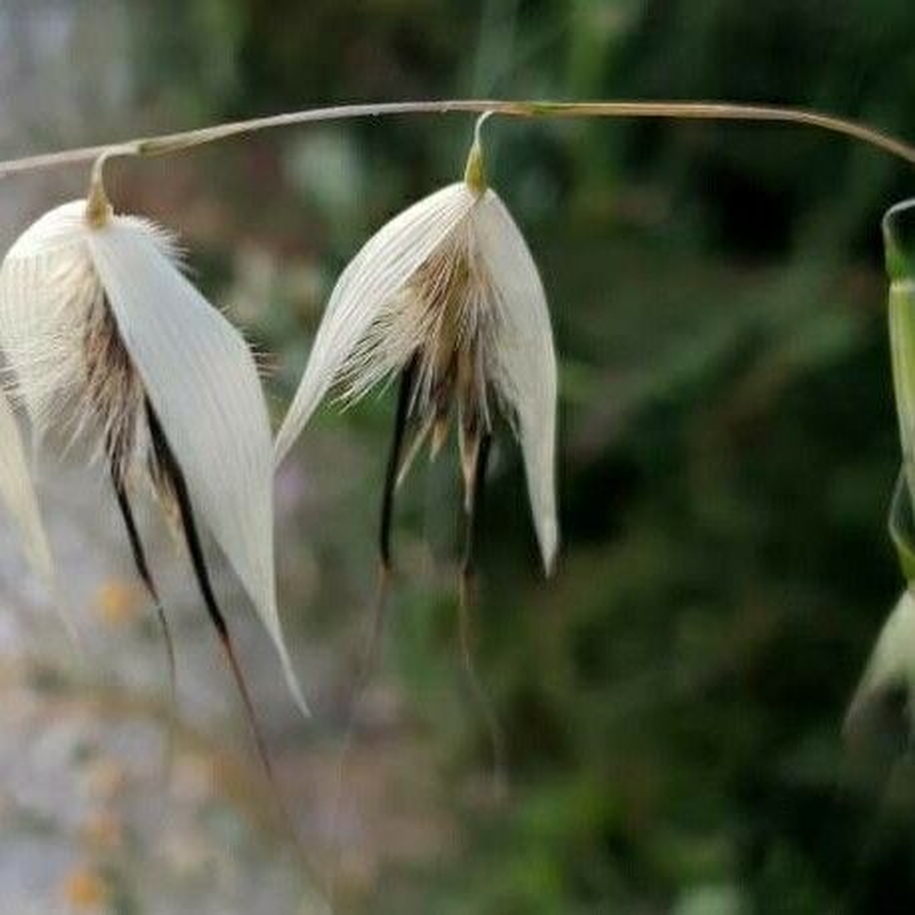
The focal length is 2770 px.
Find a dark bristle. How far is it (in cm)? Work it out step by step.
Pixel: (210, 595)
Opposite edges: (150, 407), (294, 834)
Size in pixels = √((294 - 150)² + (834 - 407)²) = 451 px
Real size ≈ 2.1 cm
Depth = focal length · real size / size in pixels = 2770 · 2.1 / 451 = 12.9 cm
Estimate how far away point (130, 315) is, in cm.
12.4
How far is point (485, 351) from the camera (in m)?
0.13
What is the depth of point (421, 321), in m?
0.13
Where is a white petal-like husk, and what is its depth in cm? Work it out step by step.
Pixel: (200, 401)
Opposite edges: (124, 218), (304, 708)
Size in pixels = √((304 - 124)² + (708 - 218)²) = 522 px
Real size ≈ 2.4 cm
Depth = focal length · real size / size in pixels = 2770 · 2.4 / 522 = 12.7 cm
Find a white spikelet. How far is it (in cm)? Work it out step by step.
Pixel: (447, 329)
Opposite edges: (391, 222), (555, 557)
Size in pixels = √((555 - 391)² + (557 - 222)²) = 373 px
Real size ≈ 1.8 cm
Depth = focal length · real size / size in pixels = 2770 · 1.8 / 373 = 13.4 cm
